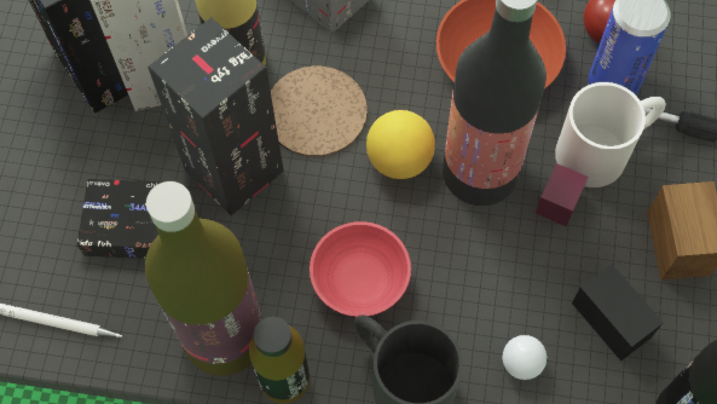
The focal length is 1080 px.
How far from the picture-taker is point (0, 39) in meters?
1.144

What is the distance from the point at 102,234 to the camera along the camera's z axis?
1019mm

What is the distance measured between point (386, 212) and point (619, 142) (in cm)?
24.7

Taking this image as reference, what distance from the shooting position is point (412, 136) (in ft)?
3.345

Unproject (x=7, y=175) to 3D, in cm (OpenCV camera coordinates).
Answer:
(-34.6, -2.6, 107.8)

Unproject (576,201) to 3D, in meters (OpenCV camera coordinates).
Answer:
(0.206, -0.001, 1.019)

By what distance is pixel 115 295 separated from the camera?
1.025 meters

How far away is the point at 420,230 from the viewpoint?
1.049m

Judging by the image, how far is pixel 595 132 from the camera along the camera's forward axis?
42.80 inches

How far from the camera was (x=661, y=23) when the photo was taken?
3.235ft

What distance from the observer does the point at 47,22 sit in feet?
3.258

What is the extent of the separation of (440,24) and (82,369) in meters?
0.487

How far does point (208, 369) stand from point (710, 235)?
0.471m

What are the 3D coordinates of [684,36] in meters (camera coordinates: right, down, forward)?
(0.345, -0.175, 1.138)

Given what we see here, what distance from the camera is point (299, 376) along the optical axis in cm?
92.6
